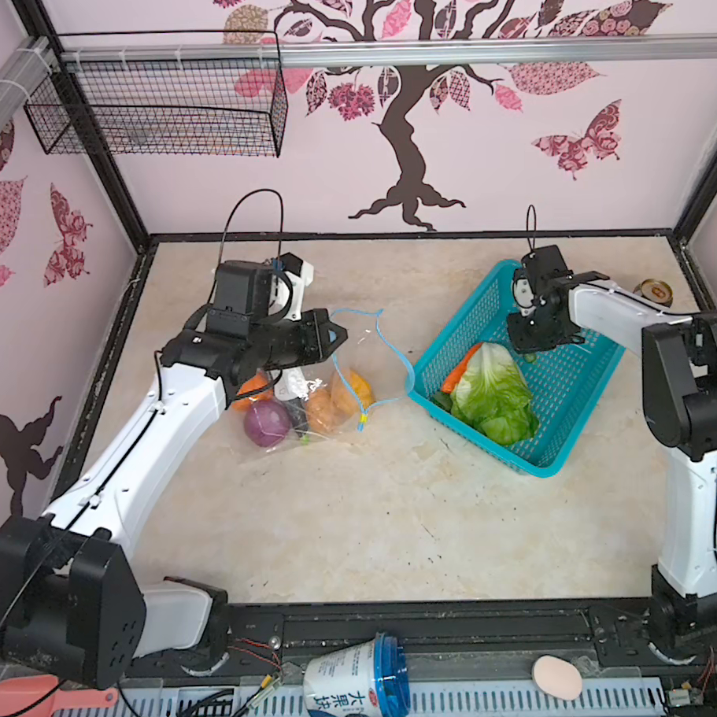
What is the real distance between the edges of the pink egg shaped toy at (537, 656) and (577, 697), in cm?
6.5
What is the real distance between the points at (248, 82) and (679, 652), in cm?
102.0
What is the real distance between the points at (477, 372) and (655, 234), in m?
0.60
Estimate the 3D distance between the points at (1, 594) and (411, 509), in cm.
57.1
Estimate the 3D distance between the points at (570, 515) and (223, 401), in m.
0.58
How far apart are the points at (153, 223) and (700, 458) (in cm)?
112.4
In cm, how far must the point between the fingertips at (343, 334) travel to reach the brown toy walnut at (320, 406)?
16.2
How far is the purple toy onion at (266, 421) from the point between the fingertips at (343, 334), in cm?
20.8
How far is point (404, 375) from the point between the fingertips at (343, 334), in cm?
11.9
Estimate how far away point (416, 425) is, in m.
0.95
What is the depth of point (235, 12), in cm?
90.8
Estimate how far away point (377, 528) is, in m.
0.85
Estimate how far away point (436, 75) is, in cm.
100.4
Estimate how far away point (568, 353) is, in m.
1.05
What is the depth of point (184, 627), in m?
0.61
